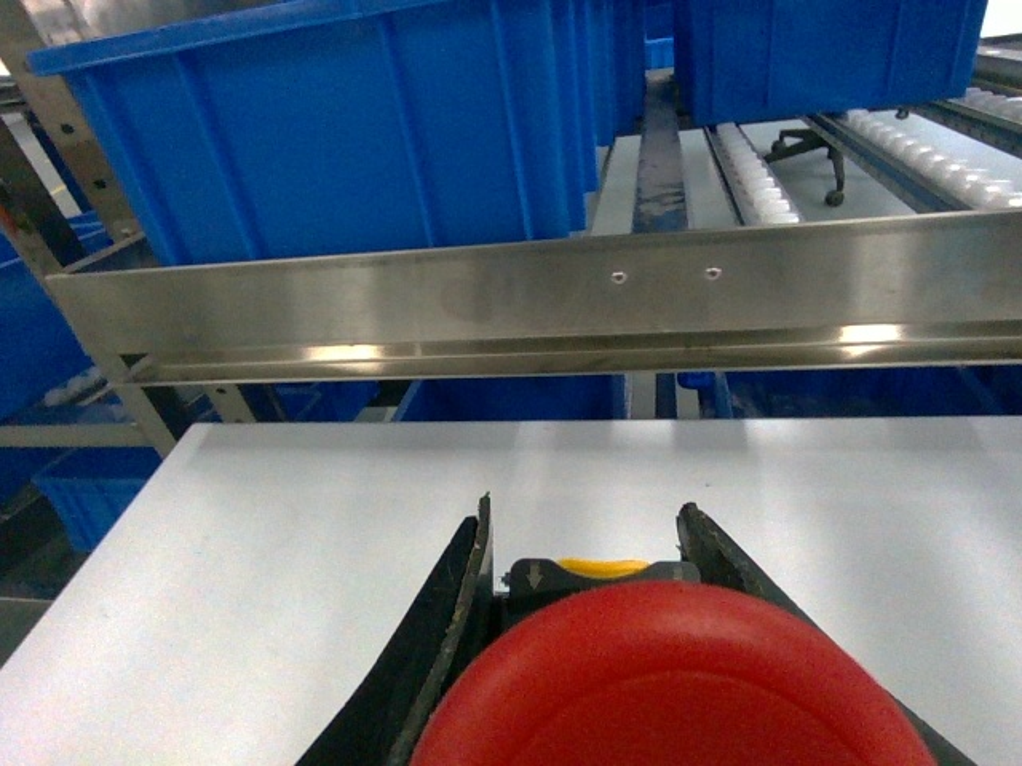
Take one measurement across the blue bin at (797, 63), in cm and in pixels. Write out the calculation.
Physical size ≈ 33.8 cm
Edges: (676, 63), (973, 63)
Size in the image = 973 - 676 = 297 px
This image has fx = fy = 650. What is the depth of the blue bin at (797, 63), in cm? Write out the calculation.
Distance from the camera = focal length × physical size / size in the image = 650 × 33.8 / 297 = 74.0 cm
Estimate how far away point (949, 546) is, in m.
0.393
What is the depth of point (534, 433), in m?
0.529
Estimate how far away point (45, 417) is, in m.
0.797
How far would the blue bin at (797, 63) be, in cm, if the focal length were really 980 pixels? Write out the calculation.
Distance from the camera = focal length × physical size / size in the image = 980 × 33.8 / 297 = 111.5 cm
